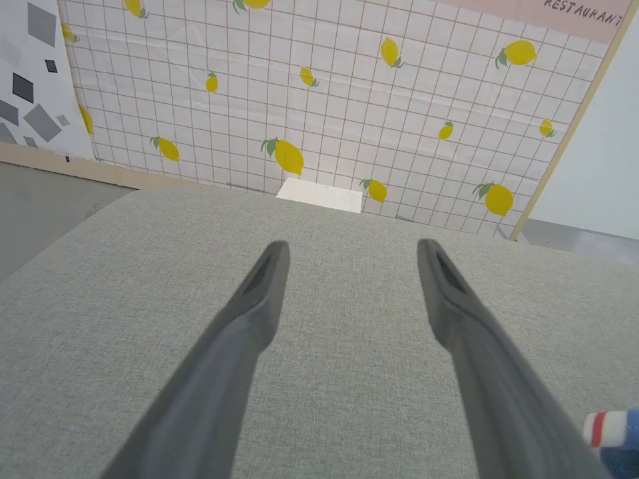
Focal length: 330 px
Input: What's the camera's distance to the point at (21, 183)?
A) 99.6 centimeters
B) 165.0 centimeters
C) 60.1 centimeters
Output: A)
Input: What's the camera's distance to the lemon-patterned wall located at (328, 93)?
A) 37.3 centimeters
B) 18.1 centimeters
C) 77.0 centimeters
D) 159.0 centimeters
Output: C)
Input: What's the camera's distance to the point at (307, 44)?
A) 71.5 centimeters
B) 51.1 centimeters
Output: A)
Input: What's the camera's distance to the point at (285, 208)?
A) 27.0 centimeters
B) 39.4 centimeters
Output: B)
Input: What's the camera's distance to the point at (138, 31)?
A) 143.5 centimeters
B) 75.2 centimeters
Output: B)
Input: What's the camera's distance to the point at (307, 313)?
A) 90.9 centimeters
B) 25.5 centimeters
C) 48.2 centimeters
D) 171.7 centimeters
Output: B)
